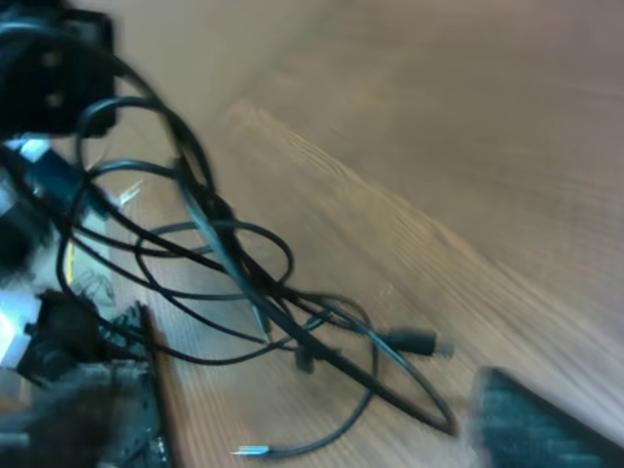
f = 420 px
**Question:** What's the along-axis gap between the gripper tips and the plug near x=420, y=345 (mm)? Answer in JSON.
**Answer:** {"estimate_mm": 230}

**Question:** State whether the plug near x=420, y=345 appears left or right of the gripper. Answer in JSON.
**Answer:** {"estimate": "right"}

